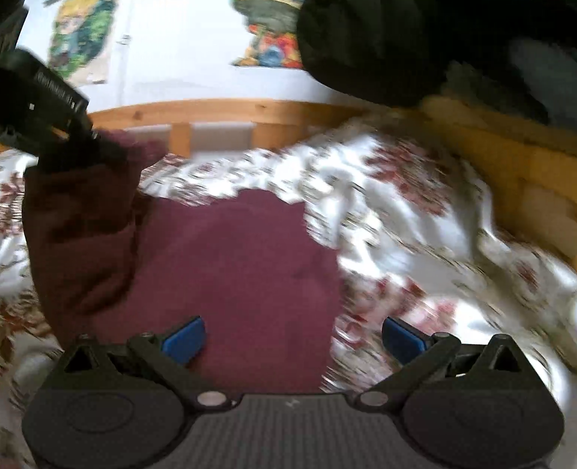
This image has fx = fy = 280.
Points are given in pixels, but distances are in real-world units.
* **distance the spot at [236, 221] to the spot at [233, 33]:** 20.3 inches
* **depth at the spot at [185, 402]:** 2.1 inches
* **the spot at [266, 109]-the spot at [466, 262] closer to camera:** The spot at [466, 262]
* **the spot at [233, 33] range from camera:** 20.5 inches
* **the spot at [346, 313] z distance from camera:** 9.0 inches
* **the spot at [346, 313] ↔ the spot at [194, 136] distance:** 20.1 inches
